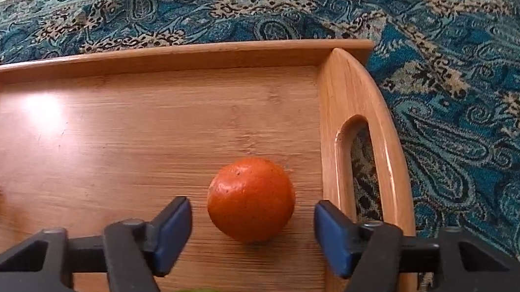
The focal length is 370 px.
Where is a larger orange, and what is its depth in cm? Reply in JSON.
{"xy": [251, 205], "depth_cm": 13.5}
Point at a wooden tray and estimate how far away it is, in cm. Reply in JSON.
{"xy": [140, 117], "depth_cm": 24.5}
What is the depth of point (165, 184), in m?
0.203
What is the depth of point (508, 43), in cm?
26.2
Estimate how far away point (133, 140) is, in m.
0.230
